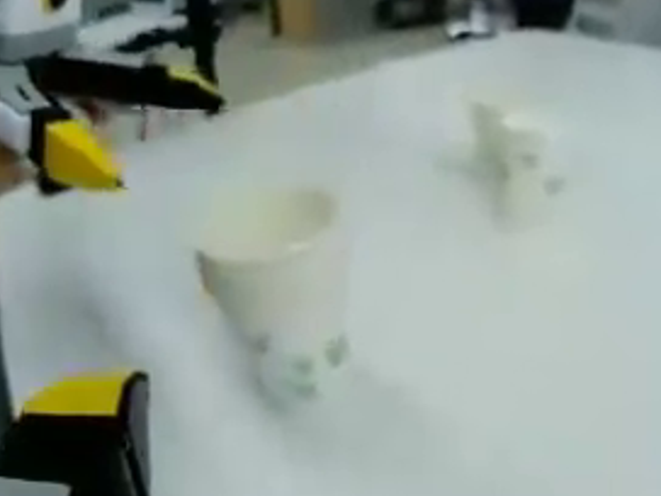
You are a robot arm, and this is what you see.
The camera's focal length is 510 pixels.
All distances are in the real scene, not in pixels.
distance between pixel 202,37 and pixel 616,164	67 cm
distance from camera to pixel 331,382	27 cm
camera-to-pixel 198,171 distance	58 cm
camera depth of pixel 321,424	26 cm
